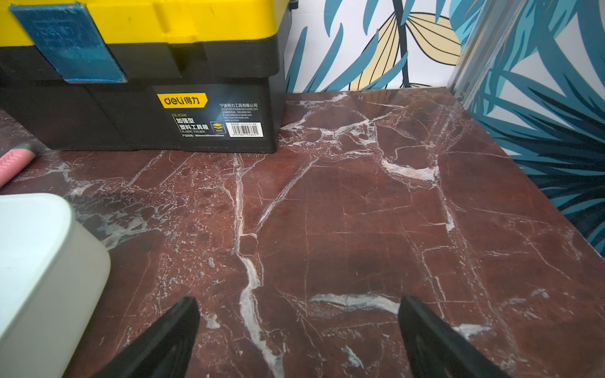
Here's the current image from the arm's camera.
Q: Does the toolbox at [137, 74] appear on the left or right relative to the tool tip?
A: left
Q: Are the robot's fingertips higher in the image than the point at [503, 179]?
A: no
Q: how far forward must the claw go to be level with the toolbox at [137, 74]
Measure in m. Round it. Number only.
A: 0.16
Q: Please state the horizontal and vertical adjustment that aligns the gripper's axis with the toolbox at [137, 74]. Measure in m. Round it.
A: left by 0.15, up by 0.09
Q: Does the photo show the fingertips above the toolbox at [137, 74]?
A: no
